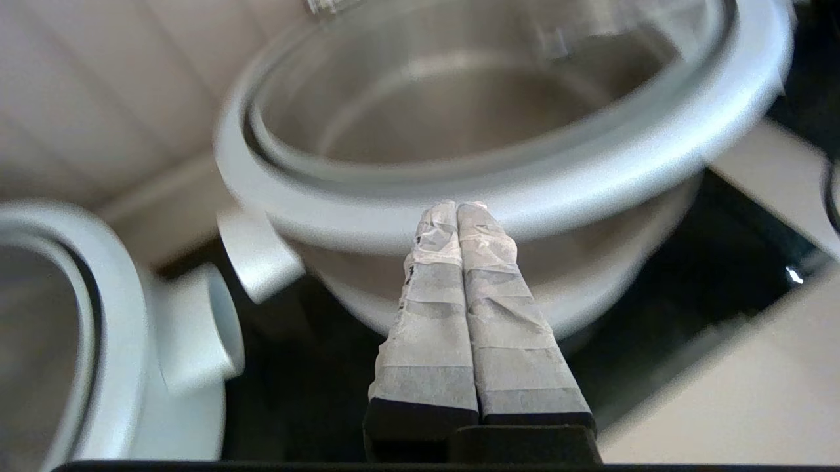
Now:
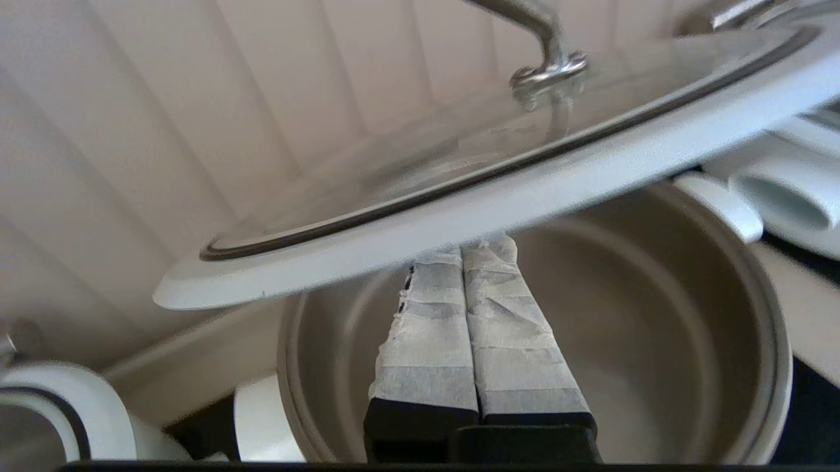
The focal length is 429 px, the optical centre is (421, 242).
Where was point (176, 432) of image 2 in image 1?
[165, 272]
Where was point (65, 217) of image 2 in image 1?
out of view
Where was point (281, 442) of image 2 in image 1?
[269, 250]
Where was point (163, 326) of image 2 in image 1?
[124, 182]
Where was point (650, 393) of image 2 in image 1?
hidden
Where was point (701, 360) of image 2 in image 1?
hidden
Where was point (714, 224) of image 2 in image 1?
[649, 38]
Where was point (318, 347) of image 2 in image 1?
hidden
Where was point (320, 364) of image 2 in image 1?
hidden
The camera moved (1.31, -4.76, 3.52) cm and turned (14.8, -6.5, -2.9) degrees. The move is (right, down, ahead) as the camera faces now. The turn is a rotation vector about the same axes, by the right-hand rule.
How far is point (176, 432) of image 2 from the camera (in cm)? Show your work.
Match in image 1: (165, 272)
Lens distortion: small
With the camera's turn undone = (165, 272) rotated by (-14.8, 6.5, 2.9) degrees = (213, 371)
Parallax in y = 371 - 432 = -61 px
Pixels from centre = 371 - 242 = 129 px
Depth = (focal length * move down - pixels from centre * move ahead) / parallax = (429 * (-4.76) - 129 * 3.52) / (-61) = (-2042.04 - 454.08) / (-61) = -2496.12 / (-61) = 40.9 cm
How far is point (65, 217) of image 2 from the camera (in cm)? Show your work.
Match in image 1: out of view, so can't triangulate
Depth ~ 35.7 cm
